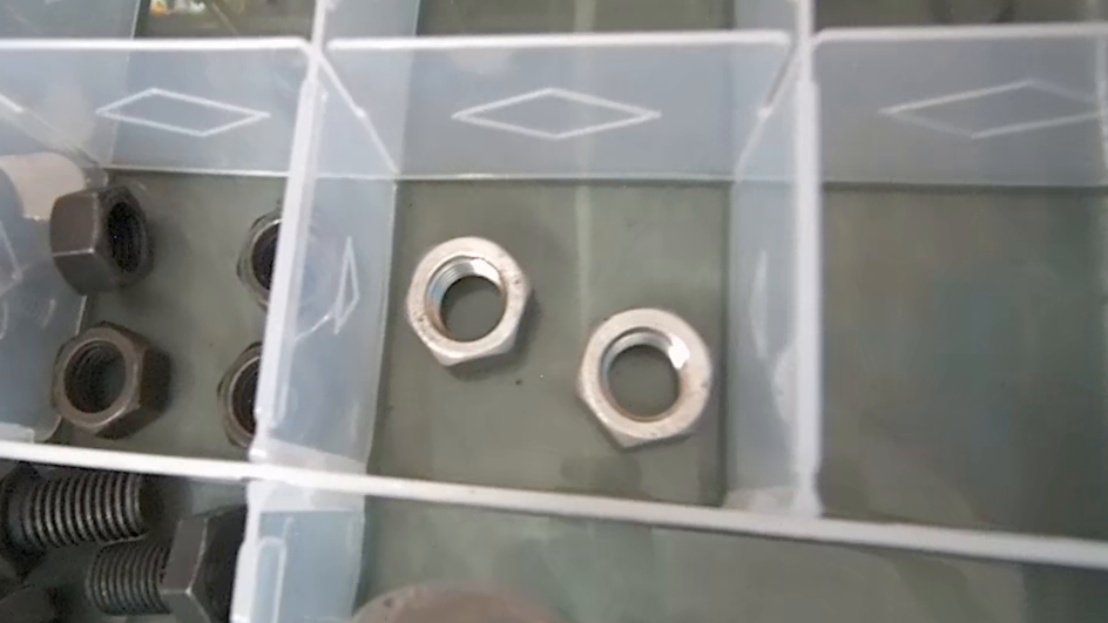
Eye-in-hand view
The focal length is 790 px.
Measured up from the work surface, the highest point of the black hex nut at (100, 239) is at twenty-three millimetres.
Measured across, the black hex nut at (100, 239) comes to twenty-one millimetres.
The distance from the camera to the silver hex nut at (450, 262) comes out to one hundred sixty millimetres.
